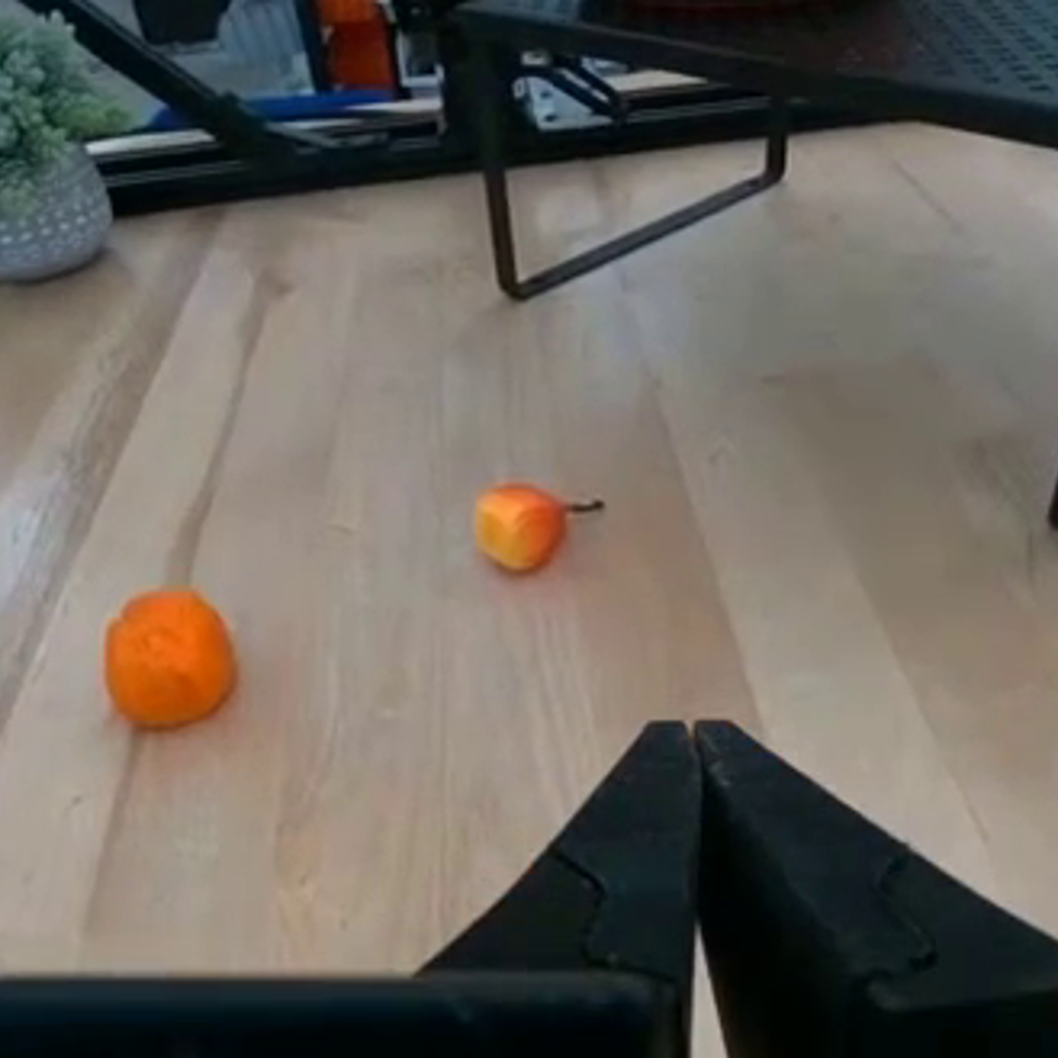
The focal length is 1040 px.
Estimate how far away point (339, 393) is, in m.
0.476
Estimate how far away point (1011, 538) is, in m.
0.359
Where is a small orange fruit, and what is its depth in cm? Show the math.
Pixel: (168, 631)
Edge pixels: (172, 590), (172, 725)
Apparent span = 725 - 590 = 135 px
Physical span ≈ 4.2 cm
Depth = focal length * physical span / apparent span = 1040 * 4.2 / 135 = 32.4 cm
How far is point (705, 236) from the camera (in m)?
0.573
